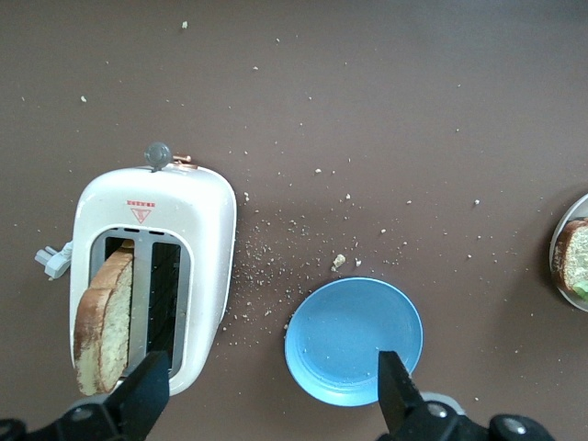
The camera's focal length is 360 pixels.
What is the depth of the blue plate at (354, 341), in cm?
51.5
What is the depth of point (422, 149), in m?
0.483
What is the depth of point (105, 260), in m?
0.322
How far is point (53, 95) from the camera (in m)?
0.435
